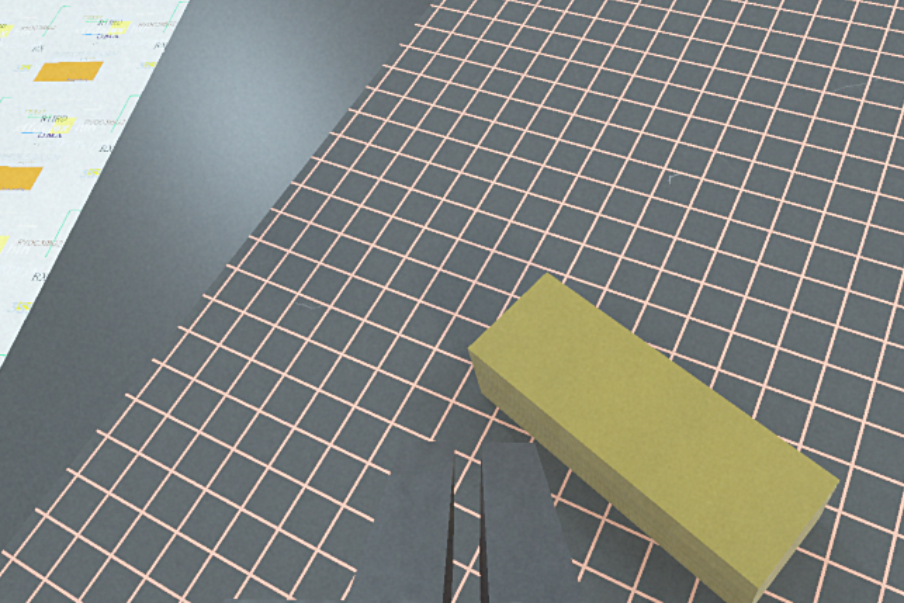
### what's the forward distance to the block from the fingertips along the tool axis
5.3 cm

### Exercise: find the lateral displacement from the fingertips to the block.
4.6 cm to the right

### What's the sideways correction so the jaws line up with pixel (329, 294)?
4.7 cm to the left

